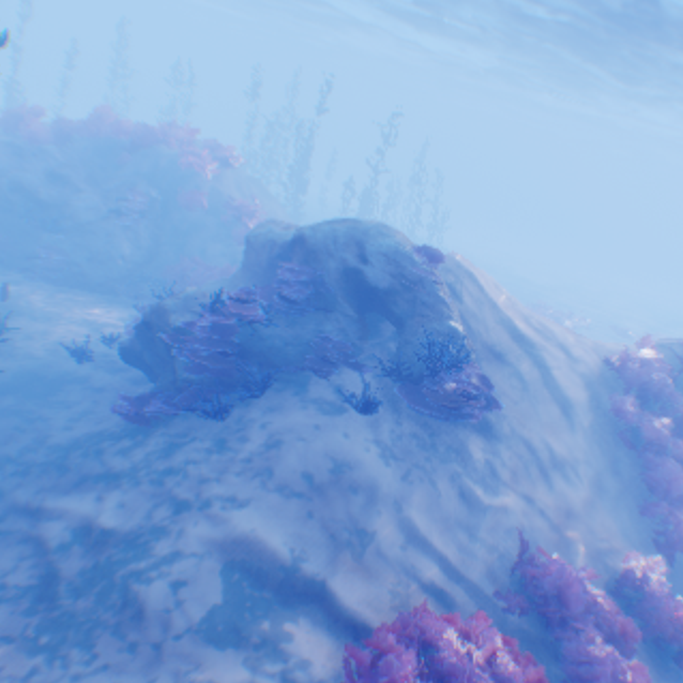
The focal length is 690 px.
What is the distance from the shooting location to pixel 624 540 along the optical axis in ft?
37.0

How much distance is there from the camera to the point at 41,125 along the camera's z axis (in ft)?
77.9

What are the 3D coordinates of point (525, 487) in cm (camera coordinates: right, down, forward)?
(305, 238, 1085)

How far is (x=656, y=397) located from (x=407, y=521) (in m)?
6.91

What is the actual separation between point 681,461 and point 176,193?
17.3m

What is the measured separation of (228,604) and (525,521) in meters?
4.65

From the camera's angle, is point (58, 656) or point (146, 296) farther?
point (146, 296)

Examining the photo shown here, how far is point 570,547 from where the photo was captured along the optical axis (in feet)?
33.6

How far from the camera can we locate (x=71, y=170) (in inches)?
897

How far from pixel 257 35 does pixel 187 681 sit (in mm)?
82140

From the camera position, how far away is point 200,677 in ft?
24.9

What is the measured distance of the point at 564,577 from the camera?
932 centimetres

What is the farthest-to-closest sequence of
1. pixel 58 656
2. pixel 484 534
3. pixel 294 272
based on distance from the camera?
pixel 294 272, pixel 484 534, pixel 58 656

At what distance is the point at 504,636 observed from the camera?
8.45 meters

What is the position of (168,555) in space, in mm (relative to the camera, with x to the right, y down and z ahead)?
(-2046, 2636, 8866)

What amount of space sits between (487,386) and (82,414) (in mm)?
6906

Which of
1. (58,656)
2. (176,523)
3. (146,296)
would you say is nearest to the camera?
(58,656)

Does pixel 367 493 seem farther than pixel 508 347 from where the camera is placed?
No

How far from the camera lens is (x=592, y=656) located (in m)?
8.63

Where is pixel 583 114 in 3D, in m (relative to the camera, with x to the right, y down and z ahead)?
(20.92, -19.48, 56.22)

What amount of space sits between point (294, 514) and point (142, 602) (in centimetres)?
202

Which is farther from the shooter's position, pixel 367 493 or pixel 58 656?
pixel 367 493

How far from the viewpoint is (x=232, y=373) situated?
458 inches
